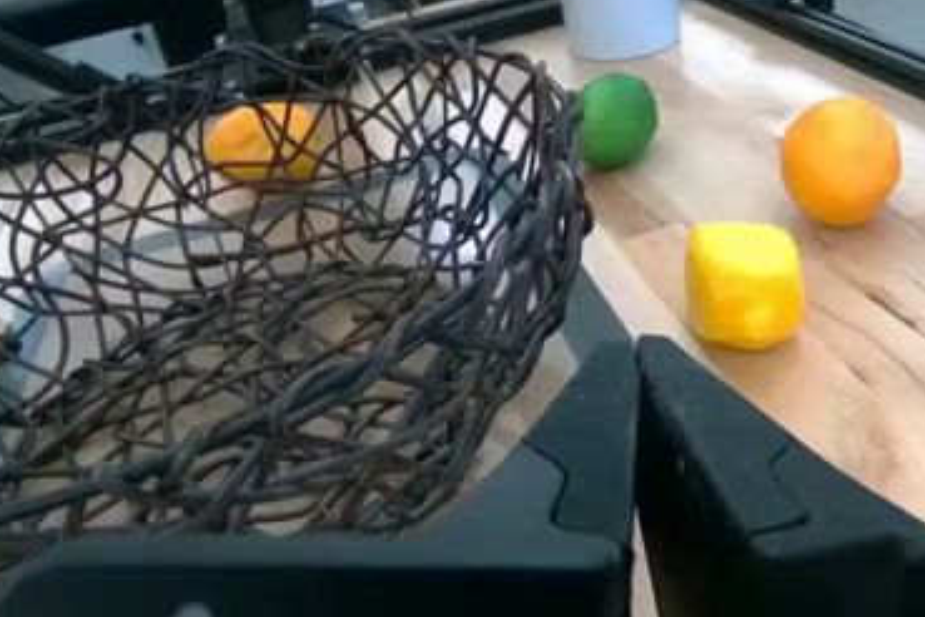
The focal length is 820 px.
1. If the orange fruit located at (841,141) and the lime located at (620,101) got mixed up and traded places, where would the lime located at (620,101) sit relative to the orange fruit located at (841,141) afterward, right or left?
right
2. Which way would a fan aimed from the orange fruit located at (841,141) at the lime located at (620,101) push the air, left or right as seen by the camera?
left
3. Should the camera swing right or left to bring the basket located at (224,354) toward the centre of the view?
left
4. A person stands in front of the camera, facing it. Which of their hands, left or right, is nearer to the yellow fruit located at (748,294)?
left
